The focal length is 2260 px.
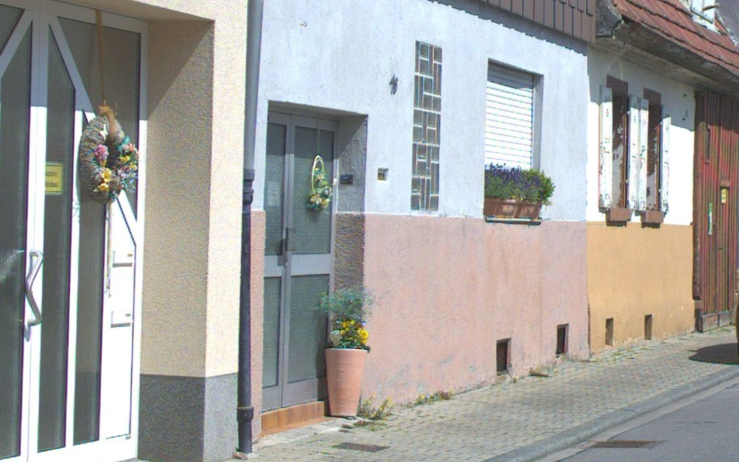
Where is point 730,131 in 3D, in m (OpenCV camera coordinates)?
(4.65, -1.27, 28.99)

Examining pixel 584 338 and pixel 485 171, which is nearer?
pixel 485 171

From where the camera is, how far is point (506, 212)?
18.9 metres

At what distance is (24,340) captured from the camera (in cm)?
1144

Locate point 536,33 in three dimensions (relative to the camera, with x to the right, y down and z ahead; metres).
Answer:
(1.46, -1.71, 19.62)

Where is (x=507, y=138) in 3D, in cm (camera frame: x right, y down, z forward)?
(116, -78, 1911)

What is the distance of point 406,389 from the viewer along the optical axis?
1617cm

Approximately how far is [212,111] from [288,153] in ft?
5.90

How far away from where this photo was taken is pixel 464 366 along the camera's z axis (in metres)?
17.6

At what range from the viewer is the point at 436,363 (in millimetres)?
16854

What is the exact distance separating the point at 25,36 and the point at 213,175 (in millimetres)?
1784

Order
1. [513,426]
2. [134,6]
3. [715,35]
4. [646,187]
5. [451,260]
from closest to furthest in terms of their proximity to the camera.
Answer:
[134,6]
[513,426]
[451,260]
[646,187]
[715,35]

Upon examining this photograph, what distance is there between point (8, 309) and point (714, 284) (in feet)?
59.9

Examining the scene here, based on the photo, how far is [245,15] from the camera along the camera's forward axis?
42.0 feet

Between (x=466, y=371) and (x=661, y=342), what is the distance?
774 centimetres

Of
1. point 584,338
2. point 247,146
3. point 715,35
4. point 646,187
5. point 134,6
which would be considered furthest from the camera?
point 715,35

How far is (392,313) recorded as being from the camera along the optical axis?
1581 centimetres

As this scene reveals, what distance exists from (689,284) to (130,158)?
15372 mm

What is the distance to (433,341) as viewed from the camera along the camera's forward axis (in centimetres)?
1682

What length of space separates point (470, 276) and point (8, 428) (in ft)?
23.2

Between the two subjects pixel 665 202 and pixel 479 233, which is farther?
pixel 665 202

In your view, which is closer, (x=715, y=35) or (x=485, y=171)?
(x=485, y=171)

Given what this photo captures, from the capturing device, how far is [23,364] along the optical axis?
1141 centimetres
